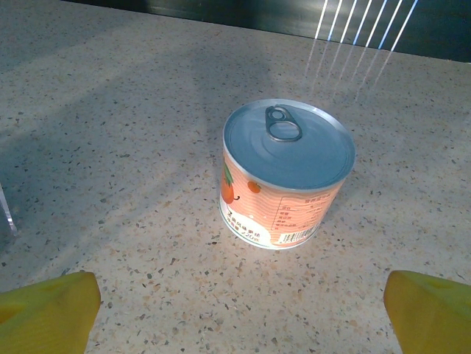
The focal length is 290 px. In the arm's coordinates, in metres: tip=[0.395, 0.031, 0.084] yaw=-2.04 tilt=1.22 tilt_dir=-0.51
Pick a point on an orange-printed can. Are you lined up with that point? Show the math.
Orange-printed can: pixel (288, 154)
Going straight down, the gripper lands at: (224, 345)
Gap right in the image ≈ 0.027 m
Gap up in the image ≈ 0.079 m
Image right, in the arm's axes = (cos(yaw), sin(yaw)) = (cos(-2.04), sin(-2.04)) = (-0.452, -0.892)
Image up, in the arm's axes = (-sin(yaw), cos(yaw)) = (0.892, -0.452)
Move = gap right * image right + gap up * image up = 0.027 * (-0.452, -0.892) + 0.079 * (0.892, -0.452) = (0.058, -0.060) m
Target = tip + move = (0.395, 0.031) + (0.058, -0.060) = (0.453, -0.029) m
Length of the move = sqrt(0.058^2 + (-0.060)^2) = 0.083 m
Lined up (within 0.02 m)? 0.083 >= 0.02, so no
